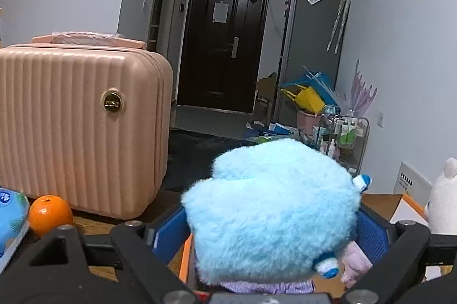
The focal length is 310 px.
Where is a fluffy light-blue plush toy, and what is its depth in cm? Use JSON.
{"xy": [274, 213], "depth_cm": 12.2}
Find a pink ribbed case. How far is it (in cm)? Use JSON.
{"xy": [53, 137], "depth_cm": 35.1}
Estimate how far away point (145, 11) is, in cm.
289.5
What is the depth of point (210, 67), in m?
4.662
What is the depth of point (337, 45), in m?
2.910
